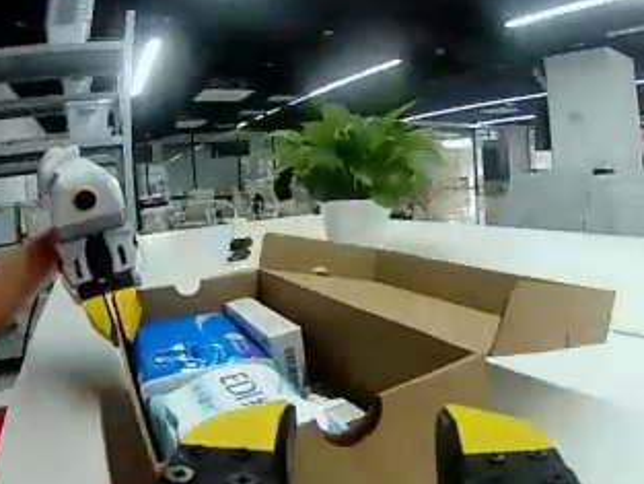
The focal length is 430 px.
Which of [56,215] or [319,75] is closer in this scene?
[56,215]

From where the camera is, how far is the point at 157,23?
3.423m

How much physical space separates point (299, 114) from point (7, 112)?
3737 millimetres

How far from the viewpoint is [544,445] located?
8.3 cm

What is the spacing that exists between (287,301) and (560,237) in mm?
888

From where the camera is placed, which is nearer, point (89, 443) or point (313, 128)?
point (89, 443)

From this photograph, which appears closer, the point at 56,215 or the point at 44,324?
the point at 56,215

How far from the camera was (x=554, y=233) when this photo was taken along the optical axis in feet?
3.438

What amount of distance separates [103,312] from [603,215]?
1189 millimetres

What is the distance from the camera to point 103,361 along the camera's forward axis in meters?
0.422

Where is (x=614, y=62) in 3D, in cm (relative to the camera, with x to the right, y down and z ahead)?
(306.0, -185.3, 351.7)

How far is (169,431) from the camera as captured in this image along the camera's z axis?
211mm

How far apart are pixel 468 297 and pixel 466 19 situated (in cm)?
423.0

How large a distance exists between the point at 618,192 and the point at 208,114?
4917 mm

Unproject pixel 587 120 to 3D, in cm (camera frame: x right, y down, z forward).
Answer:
(280.8, -126.2, 385.0)

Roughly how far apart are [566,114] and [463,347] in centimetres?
483.2

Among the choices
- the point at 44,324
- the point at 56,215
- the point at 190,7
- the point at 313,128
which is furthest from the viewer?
the point at 190,7

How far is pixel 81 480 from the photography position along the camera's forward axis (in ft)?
0.719

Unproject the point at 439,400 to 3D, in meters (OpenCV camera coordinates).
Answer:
(0.051, 0.071, 0.180)

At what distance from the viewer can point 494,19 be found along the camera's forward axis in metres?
3.683

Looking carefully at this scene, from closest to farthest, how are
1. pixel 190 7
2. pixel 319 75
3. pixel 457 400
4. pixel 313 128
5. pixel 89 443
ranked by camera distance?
pixel 457 400 → pixel 89 443 → pixel 313 128 → pixel 190 7 → pixel 319 75

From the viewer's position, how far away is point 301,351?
331 mm

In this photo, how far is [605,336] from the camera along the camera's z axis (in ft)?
0.868
